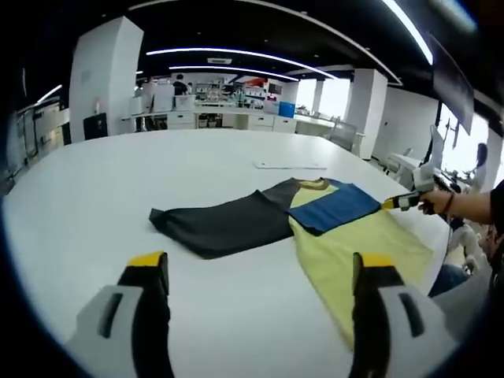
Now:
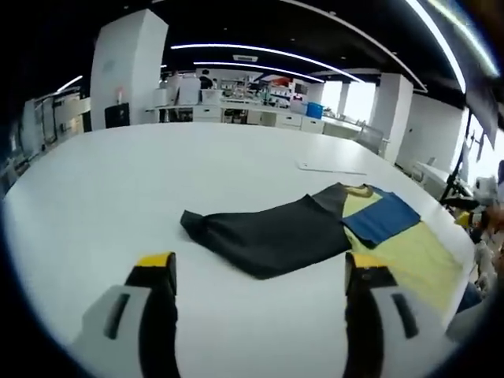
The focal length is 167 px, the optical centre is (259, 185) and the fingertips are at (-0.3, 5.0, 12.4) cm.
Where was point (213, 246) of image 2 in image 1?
[173, 236]
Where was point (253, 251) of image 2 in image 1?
[204, 238]
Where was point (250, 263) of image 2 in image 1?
[200, 247]
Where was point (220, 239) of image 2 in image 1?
[178, 230]
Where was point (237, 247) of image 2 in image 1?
[190, 236]
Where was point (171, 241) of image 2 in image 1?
[141, 234]
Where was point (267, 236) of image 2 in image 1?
[216, 226]
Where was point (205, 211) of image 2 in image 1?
[168, 209]
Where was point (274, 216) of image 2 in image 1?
[225, 209]
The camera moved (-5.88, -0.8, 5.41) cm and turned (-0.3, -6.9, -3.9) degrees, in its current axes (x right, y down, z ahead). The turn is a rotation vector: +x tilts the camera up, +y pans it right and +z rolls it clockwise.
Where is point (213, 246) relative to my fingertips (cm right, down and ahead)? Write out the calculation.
In image 1: (173, 236)
Lens distortion: too large to triangulate
Estimated depth ≈ 20.8 cm
Right of the camera ≈ -6.1 cm
Down from the camera ≈ 8.3 cm
From the fingertips = (right, down, depth) − fingertips = (-6.1, 8.3, 20.8) − (-0.3, 5.0, 12.4) = (-5.8, 3.3, 8.4) cm
Between the fingers? no
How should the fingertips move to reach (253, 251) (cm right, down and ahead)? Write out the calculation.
In image 1: (204, 238)
Lens distortion: too large to triangulate
Estimated depth ≈ 20.7 cm
Right of the camera ≈ -0.8 cm
Down from the camera ≈ 8.7 cm
From the fingertips = (right, down, depth) − fingertips = (-0.8, 8.7, 20.7) − (-0.3, 5.0, 12.4) = (-0.5, 3.7, 8.3) cm
Between the fingers? no
